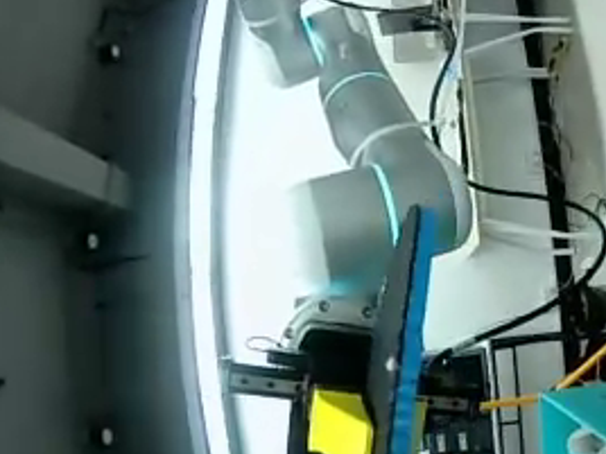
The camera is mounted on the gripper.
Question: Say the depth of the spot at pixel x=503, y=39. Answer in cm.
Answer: The depth is 278.4 centimeters.

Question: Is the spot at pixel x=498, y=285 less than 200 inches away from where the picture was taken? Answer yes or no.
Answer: yes

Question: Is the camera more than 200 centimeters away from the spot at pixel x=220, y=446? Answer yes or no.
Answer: yes

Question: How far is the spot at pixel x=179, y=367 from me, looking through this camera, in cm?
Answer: I'd say 324.8 centimeters.

